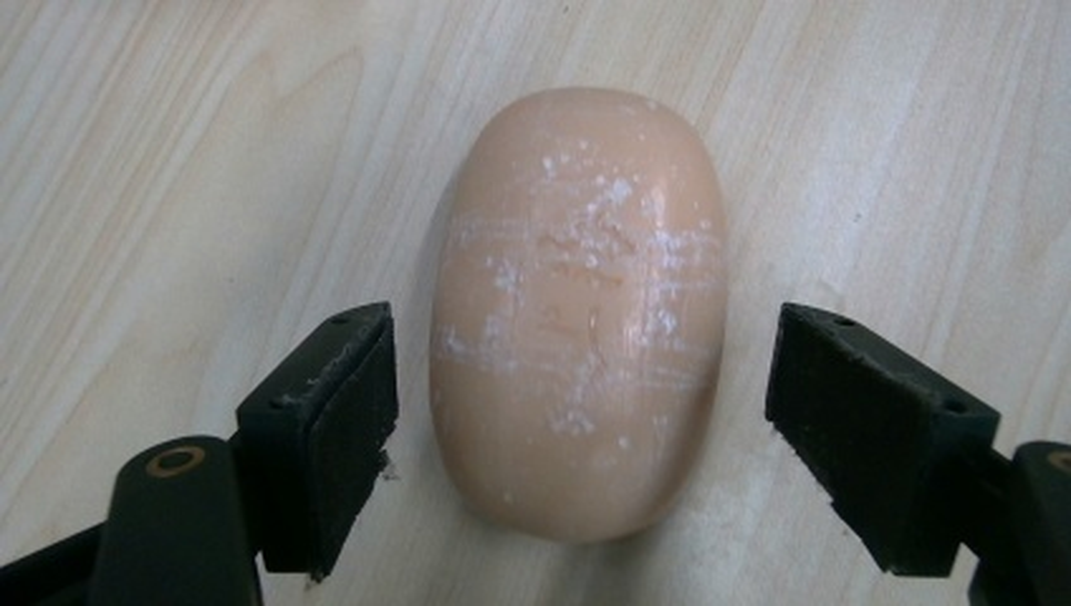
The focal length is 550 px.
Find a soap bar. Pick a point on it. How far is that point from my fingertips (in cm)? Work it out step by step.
Where the fingertips would meet: at (585, 334), depth ≈ 11.2 cm
Soap bar: at (577, 316), depth ≈ 9.9 cm
Forward = object depth - fingertip depth = 9.9 - 11.2 = -1.3 cm
Right of the fingertips ≈ -0.3 cm
Down from the fingertips ≈ -0.4 cm
Straight-line distance = √(forward² + right² + down²) = √((-1.3)² + (-0.3)² + (-0.4)²) = 1.4 cm
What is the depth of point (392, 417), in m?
0.10
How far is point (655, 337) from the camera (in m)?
0.10
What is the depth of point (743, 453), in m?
0.12
